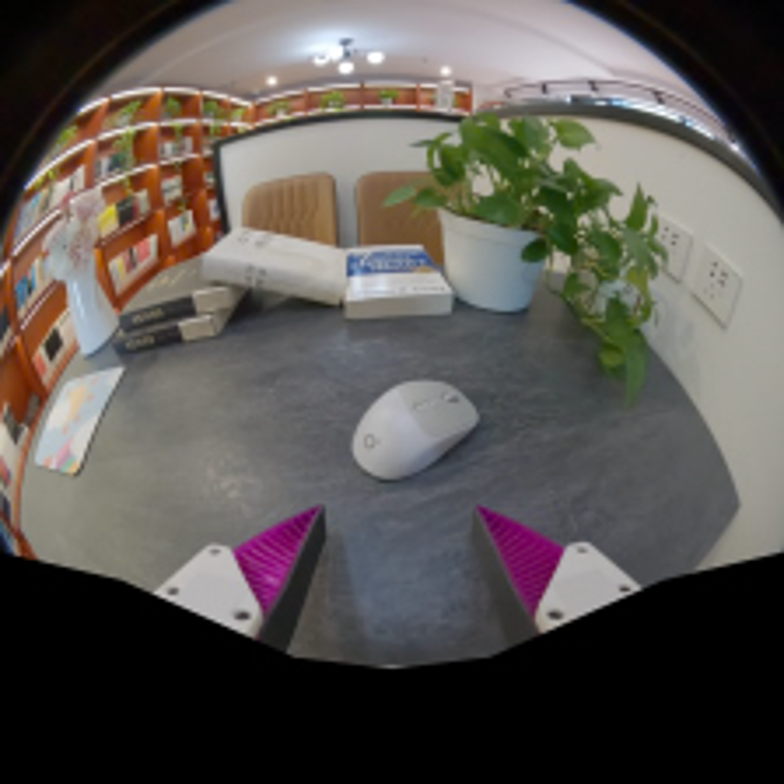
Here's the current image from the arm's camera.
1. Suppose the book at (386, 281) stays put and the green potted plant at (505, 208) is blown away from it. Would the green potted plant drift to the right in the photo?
yes
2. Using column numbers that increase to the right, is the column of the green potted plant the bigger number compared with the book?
yes
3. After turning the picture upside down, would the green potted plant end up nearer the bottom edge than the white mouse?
yes
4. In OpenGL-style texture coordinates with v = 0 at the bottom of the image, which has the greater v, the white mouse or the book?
the book
